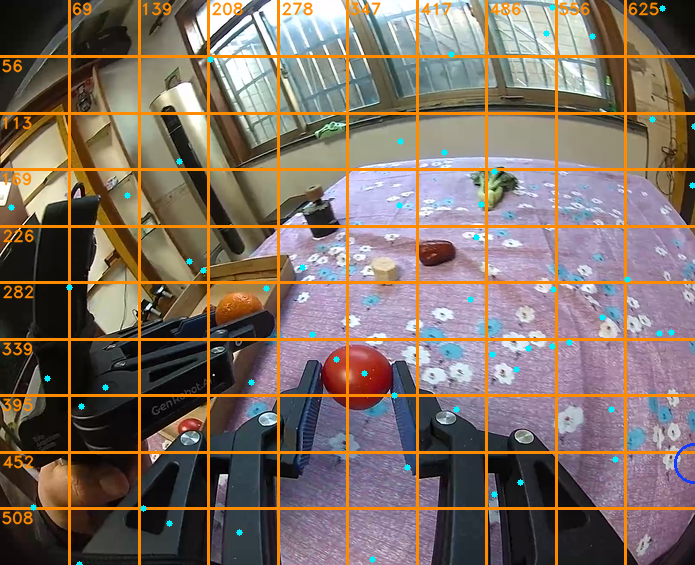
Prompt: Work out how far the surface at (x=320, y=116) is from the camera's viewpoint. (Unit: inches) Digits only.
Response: 59.6

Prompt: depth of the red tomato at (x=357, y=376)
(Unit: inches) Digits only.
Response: 4.2

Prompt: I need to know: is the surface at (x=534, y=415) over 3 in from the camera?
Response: Yes

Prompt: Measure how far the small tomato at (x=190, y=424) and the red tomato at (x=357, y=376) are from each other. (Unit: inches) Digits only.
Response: 9.1

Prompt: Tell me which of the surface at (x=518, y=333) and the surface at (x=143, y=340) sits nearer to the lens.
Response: surface at (x=143, y=340)

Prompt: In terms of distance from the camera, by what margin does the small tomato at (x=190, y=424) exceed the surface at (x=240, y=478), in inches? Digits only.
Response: 6.7

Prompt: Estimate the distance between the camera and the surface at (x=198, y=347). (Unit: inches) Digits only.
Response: 4.5

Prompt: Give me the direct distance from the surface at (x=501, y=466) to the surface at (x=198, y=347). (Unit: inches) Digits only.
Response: 5.3

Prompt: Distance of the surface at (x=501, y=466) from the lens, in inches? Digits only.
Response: 2.3

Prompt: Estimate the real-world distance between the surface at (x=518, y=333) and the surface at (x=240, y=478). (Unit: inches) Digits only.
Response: 9.9

